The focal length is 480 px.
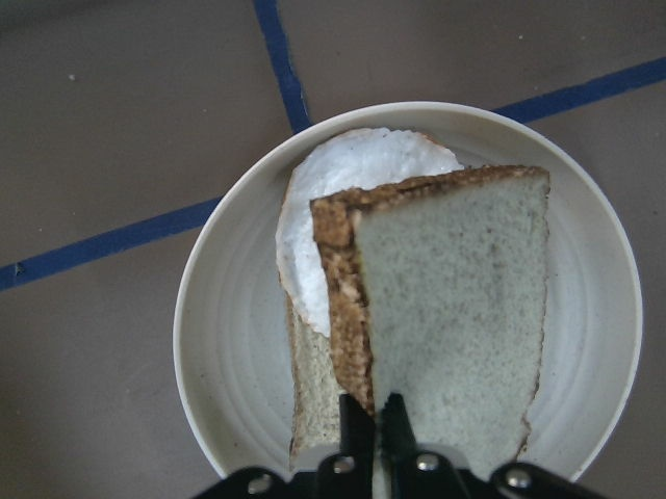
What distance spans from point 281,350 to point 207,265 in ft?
0.18

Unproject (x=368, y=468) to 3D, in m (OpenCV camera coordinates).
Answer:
(0.008, 0.052, 0.116)

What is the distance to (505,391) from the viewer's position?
18.4 cm

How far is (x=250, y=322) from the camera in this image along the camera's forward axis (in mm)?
215

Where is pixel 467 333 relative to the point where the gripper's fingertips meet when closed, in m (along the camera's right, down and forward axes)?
(0.033, -0.029, 0.005)

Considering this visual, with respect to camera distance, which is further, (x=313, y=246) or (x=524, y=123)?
(x=524, y=123)

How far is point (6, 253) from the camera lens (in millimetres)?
212

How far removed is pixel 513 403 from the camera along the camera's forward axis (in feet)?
0.62

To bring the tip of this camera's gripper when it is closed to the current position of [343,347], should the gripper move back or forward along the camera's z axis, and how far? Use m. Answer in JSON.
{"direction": "back", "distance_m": 0.018}

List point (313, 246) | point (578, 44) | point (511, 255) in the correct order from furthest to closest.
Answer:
point (578, 44), point (313, 246), point (511, 255)

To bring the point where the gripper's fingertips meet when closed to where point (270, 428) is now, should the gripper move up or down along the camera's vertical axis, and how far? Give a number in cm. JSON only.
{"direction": "down", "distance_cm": 2.4}

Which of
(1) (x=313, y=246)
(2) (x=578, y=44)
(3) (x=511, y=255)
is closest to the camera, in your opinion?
(3) (x=511, y=255)

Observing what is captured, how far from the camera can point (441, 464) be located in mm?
112

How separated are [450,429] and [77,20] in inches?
8.57

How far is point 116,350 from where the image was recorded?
22.3 cm

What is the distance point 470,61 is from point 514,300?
108mm

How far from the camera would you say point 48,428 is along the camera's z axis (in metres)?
0.23

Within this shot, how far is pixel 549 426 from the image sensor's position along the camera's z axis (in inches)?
8.92

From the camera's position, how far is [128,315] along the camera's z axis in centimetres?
22.0

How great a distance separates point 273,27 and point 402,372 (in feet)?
0.49

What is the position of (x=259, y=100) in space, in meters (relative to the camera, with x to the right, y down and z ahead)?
(-0.033, -0.065, 0.209)

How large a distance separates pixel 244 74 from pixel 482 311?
0.451ft

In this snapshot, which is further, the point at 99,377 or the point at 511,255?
the point at 99,377

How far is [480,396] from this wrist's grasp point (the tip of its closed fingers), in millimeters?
44

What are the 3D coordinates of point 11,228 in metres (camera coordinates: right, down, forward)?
(-0.141, -0.009, 0.211)

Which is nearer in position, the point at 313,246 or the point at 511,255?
the point at 511,255

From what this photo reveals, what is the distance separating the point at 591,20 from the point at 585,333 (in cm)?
14.0
